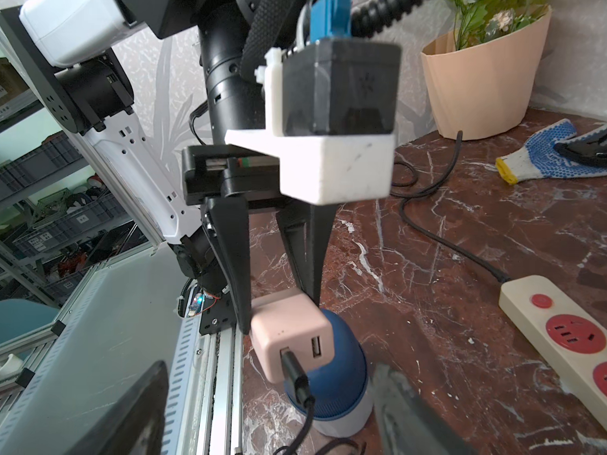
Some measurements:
What's the approach-axis offset to the power strip at [559, 322] from the fingertips?
A. 18.6 cm
B. 8.7 cm
C. 12.7 cm
C.
How far should I advance the hand so its fingertips are level with the pale USB charging adapter?
A. 3.0 cm
B. 6.7 cm
C. 9.8 cm
D. 4.5 cm
D.
In which direction and by how much should the end effector translate sideways to align with the pale USB charging adapter?
Right by 1.0 cm
Where is the power strip at [559, 322] left-right relative to the gripper fingers, and how far?
A. right by 27.9 cm
B. left by 27.9 cm
A.
